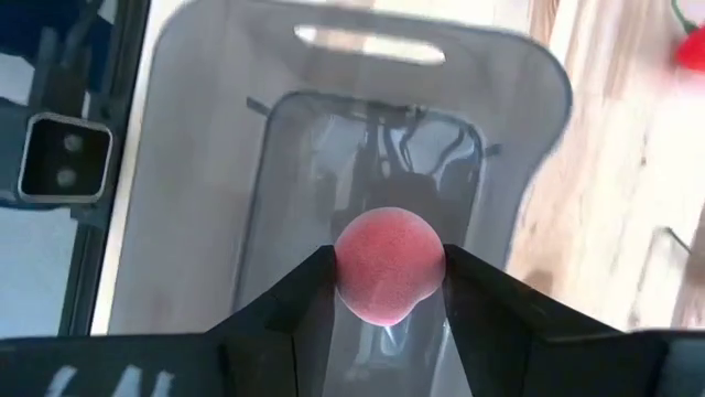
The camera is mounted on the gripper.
Say the depth of the round pink fruit at pixel (388,265). Approximately 9.9 centimeters
how far apart point (607,285) and the round pink fruit at pixel (388,265) Approximately 14.6 centimeters
From the camera's point of view, which is nearer: point (373,225) or point (82,19)? Point (373,225)
At what distance from the camera does point (115,268) appear? Approximately 22.0 centimeters
how far between point (115,268) and point (373,225) Approximately 19.8 centimeters
In three-dimensional space, how far apart are point (101,201) and point (329,148)? Approximately 14.3 centimeters
